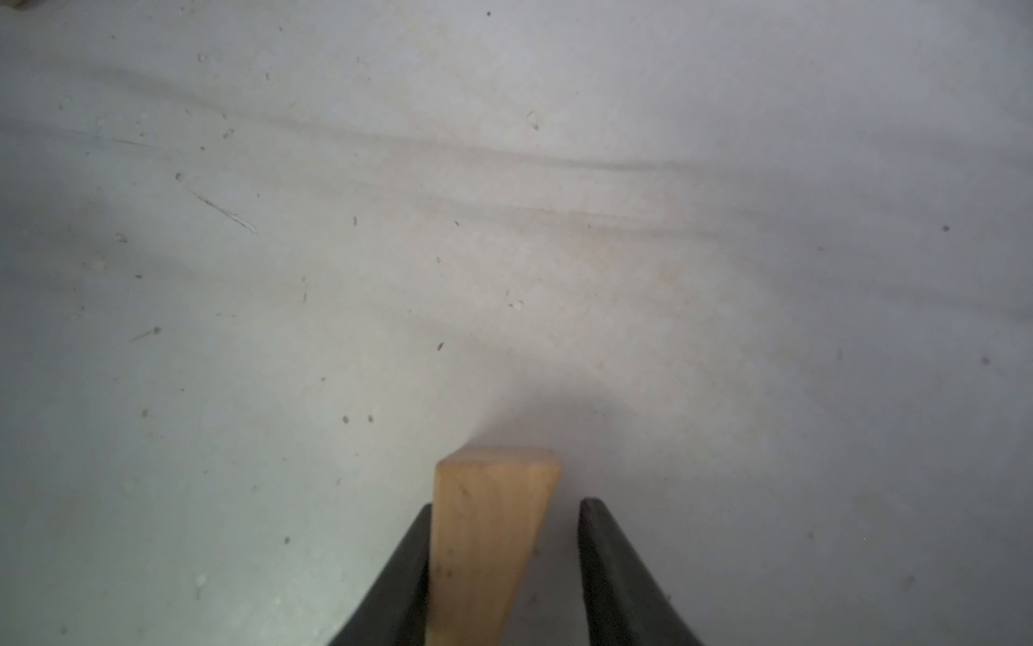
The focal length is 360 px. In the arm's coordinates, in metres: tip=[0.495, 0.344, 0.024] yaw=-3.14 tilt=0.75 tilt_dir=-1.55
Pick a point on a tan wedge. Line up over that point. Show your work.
Tan wedge: at (492, 532)
Spot straight below the gripper: (512, 524)
Error right in the picture ≈ -0.004 m
Error up in the picture ≈ 0.004 m
Picture right, in the arm's axes = (cos(yaw), sin(yaw)) = (cos(-3.14), sin(-3.14)) = (-1.000, -0.002)
Picture up, in the arm's axes = (-sin(yaw), cos(yaw)) = (0.002, -1.000)
Move = error right * picture right + error up * picture up = -0.004 * (-1.000, -0.002) + 0.004 * (0.002, -1.000) = (0.004, -0.004) m
Goal = tip + move = (0.495, 0.344) + (0.004, -0.004) = (0.499, 0.340) m
Length of the move = sqrt(0.004^2 + (-0.004)^2) = 0.006 m
Lined up already (within 0.02 m)? 0.006 < 0.02, so yes
